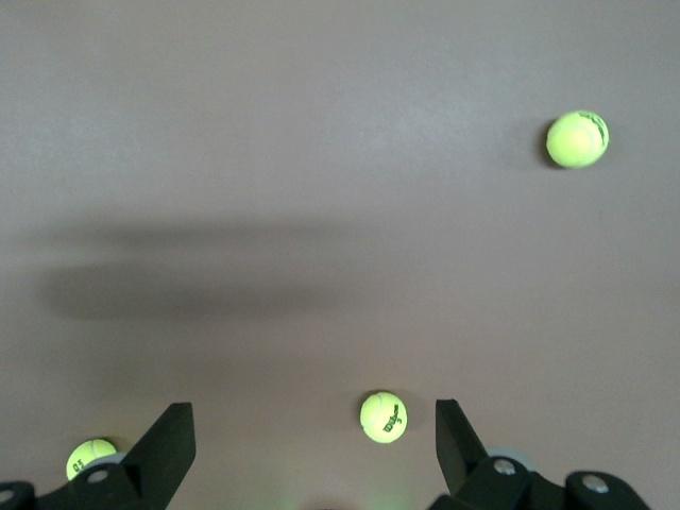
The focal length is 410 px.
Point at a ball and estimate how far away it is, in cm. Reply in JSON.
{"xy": [577, 142], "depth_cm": 48.5}
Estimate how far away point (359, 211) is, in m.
0.568
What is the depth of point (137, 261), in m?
0.597
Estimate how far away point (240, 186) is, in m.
0.567
